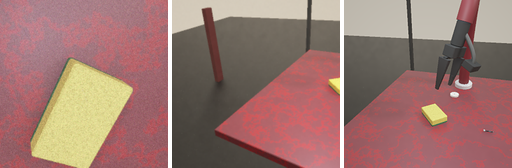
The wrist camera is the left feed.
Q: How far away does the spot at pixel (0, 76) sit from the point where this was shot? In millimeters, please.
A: 208 mm
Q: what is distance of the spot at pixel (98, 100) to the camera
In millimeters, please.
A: 212 mm
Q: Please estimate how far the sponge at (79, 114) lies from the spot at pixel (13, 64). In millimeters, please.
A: 75 mm
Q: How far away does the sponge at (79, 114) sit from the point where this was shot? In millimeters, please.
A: 211 mm
